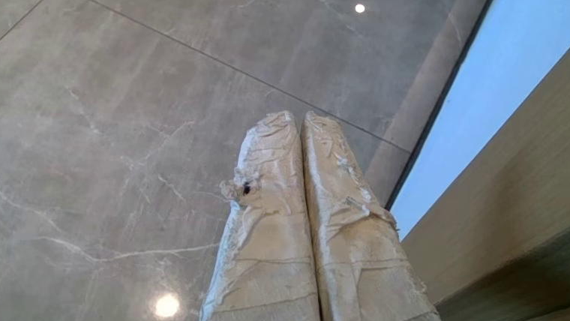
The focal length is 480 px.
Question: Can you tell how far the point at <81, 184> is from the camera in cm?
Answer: Roughly 79.8 centimetres

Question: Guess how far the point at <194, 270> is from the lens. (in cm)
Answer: Roughly 74.7 centimetres

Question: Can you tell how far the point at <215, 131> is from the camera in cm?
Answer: Roughly 86.1 centimetres

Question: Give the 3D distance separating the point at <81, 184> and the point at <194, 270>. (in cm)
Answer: Roughly 24.7 centimetres

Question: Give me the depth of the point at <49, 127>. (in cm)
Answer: Roughly 84.4 centimetres

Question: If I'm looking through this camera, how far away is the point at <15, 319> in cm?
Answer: Roughly 69.7 centimetres

